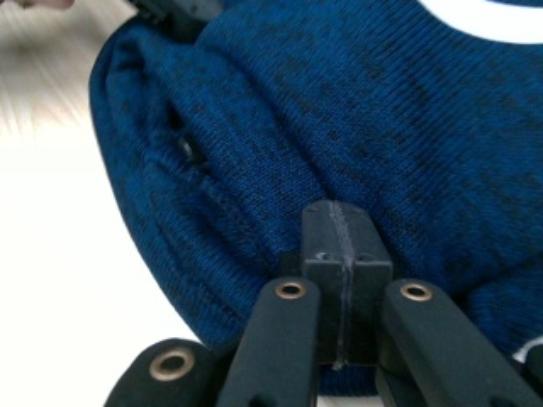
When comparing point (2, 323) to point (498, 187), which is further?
point (2, 323)

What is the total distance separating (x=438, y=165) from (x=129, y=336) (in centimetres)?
11.8

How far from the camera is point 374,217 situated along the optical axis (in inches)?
3.81

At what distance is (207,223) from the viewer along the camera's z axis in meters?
0.11

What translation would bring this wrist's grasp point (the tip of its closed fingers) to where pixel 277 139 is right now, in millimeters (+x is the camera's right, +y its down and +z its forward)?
(-14, -27, 11)

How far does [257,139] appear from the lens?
0.12m

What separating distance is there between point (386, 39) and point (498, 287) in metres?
0.09

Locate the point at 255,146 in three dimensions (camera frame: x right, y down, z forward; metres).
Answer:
(-0.005, -0.017, 0.114)

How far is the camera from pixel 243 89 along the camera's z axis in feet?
0.46

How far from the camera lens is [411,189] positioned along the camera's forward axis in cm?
9.5

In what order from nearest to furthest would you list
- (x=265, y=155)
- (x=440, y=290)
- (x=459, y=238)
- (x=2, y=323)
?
(x=440, y=290) < (x=459, y=238) < (x=265, y=155) < (x=2, y=323)

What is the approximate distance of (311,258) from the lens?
76mm

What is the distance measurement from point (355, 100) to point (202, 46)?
7.1 centimetres

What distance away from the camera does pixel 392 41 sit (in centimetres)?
12.4

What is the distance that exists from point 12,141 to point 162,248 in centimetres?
14.2

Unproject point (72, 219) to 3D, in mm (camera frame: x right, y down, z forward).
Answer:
(-86, 7, 165)

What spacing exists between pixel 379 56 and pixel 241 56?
5.2 centimetres

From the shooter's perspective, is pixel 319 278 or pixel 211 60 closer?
pixel 319 278

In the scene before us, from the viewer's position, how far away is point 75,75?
21.8 centimetres

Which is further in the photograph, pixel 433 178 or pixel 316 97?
pixel 316 97

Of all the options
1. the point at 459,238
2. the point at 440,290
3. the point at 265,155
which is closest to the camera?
the point at 440,290

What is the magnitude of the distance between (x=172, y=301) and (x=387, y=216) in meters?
0.07

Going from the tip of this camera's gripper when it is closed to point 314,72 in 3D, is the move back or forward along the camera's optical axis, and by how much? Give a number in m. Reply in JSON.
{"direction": "forward", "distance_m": 0.019}

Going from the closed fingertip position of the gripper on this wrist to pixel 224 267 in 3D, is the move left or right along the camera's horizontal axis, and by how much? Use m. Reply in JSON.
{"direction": "left", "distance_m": 0.028}

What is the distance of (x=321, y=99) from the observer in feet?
0.41

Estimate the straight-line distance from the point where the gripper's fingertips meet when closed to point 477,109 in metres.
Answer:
0.06

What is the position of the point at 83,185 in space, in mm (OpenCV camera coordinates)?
(-85, -8, 173)
